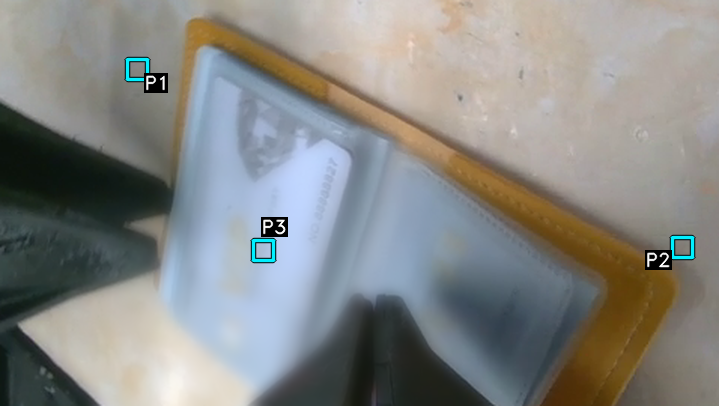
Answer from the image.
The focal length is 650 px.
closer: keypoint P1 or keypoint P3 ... keypoint P3
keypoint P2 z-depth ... 5.0 in
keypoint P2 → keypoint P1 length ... 7.5 in
